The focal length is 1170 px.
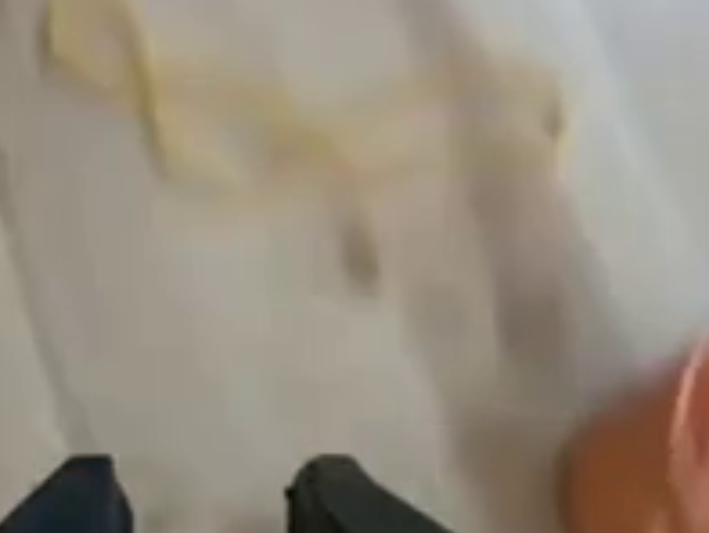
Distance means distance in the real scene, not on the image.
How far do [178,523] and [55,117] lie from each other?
0.101m

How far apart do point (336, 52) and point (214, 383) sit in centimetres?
9.6

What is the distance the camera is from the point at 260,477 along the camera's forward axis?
0.268 metres

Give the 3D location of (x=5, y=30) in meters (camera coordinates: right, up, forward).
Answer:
(-0.086, 0.058, 0.280)

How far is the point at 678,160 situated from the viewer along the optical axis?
33.9cm

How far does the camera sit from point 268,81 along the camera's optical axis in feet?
0.991

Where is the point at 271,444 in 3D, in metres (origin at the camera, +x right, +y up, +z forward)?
(-0.020, -0.041, 0.272)

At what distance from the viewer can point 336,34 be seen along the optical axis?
0.314 m

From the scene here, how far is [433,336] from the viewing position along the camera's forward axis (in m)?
0.296

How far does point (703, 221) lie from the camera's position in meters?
0.336

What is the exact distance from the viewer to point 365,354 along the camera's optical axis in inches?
11.32

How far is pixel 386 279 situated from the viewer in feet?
0.972

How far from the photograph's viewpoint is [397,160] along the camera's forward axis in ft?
1.011

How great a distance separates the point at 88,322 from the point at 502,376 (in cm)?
10.3

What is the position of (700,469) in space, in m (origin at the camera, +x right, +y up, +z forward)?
(0.081, -0.050, 0.304)
